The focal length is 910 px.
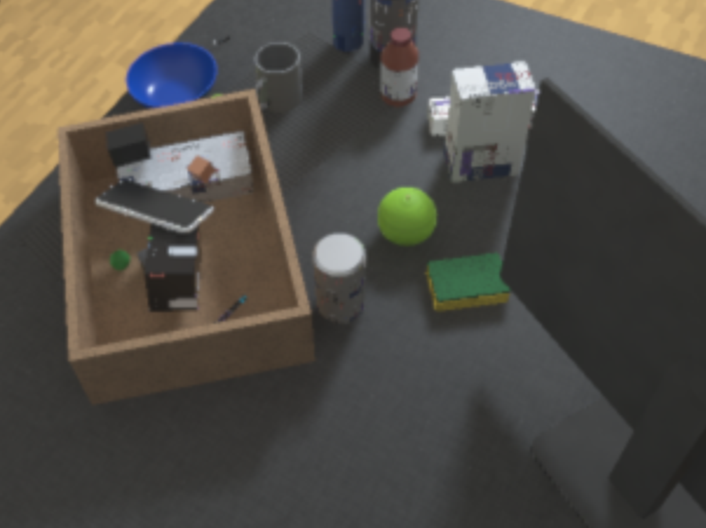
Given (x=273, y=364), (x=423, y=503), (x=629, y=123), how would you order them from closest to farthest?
(x=423, y=503)
(x=273, y=364)
(x=629, y=123)

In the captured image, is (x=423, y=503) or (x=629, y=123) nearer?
(x=423, y=503)

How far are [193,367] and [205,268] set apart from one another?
18.7 centimetres

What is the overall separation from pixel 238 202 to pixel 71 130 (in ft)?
0.890

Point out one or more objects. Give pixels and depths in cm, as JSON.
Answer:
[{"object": "can", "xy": [341, 278], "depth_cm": 115.3}, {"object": "mug", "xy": [282, 85], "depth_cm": 142.4}]

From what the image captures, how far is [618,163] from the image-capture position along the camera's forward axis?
862 mm

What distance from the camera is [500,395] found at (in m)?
1.190

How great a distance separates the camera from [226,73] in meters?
1.526

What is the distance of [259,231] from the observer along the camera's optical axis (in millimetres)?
1332

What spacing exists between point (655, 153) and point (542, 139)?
530 millimetres

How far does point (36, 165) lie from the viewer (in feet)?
7.898

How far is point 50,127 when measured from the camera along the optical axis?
2.487 m

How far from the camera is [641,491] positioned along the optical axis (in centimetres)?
106.3

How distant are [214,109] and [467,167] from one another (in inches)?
15.07

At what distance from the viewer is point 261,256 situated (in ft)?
4.284

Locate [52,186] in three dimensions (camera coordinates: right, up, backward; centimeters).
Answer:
(-47.6, 12.2, -138.8)

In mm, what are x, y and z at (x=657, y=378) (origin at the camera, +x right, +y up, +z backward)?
(302, -114, -977)
